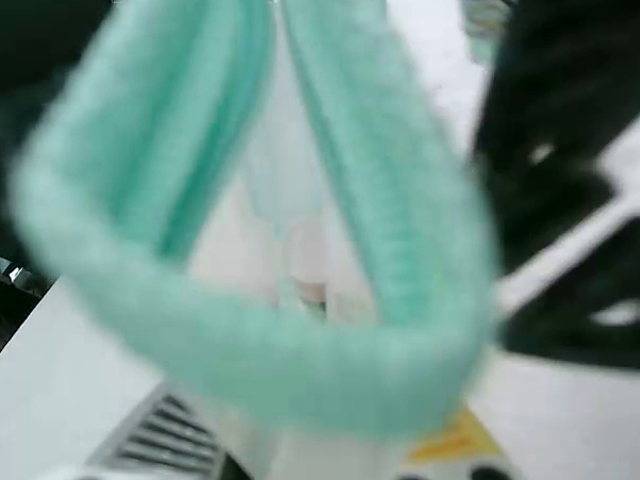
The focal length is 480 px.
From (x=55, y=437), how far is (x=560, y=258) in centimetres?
39.4

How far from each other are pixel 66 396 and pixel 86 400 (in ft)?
0.095

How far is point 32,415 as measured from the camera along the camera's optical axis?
41.6 cm

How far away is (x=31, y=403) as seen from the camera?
425 millimetres

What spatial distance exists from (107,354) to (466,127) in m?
0.340

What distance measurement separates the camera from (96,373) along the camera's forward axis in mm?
404

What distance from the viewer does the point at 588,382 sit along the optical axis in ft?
0.736

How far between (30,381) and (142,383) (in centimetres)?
14.8

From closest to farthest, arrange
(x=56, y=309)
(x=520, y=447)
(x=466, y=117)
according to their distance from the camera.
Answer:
(x=520, y=447), (x=466, y=117), (x=56, y=309)

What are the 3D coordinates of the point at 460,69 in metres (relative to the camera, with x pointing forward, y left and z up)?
(0.365, -0.106, 0.129)

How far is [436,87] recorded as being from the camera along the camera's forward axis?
36.8 centimetres

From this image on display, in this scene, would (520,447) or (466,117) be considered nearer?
(520,447)

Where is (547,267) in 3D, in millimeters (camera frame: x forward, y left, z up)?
(257, -122, -15)

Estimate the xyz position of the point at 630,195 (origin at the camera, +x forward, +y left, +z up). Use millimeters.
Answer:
(255, -165, 24)

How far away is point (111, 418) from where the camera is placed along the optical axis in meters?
0.368

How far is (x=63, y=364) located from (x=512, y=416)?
1.243 feet

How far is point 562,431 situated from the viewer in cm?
22.0

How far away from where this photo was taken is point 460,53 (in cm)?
37.3

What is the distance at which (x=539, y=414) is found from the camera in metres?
0.228

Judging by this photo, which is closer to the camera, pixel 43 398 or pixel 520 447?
pixel 520 447

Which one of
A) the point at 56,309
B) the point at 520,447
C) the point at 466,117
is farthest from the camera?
the point at 56,309

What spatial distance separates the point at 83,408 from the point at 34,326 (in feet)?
0.466
